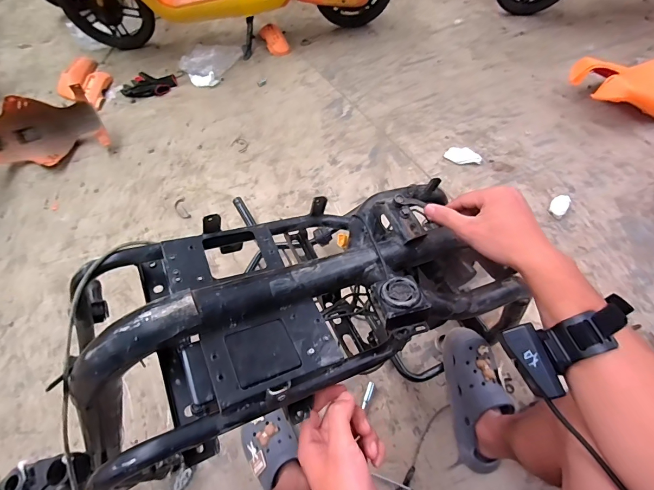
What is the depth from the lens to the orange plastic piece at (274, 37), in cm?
169.2
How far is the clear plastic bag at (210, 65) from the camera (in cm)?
159.9
